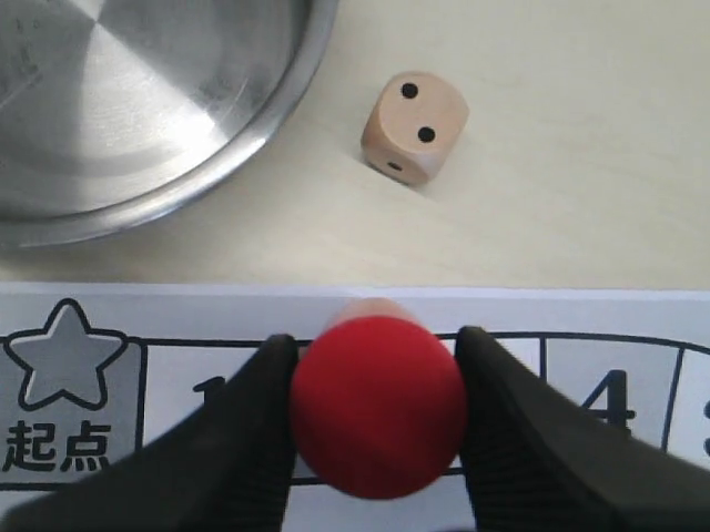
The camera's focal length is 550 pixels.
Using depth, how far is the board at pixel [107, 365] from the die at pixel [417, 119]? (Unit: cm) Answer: Approximately 13.5 cm.
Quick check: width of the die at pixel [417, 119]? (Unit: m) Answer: About 0.029 m, judging by the image.
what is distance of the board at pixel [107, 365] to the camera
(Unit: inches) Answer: Maybe 7.5 in.
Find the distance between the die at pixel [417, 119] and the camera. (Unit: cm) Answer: The camera is 18.0 cm from the die at pixel [417, 119].
